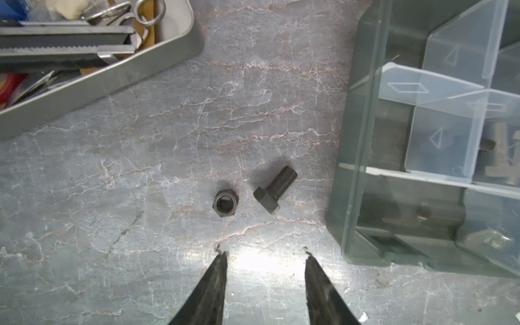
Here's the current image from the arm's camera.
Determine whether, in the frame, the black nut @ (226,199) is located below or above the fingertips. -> above
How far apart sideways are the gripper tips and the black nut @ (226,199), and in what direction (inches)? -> 1.3 left
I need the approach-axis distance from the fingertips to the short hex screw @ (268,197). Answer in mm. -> 61
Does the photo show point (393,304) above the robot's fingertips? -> no
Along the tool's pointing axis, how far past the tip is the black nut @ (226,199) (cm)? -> 7.1
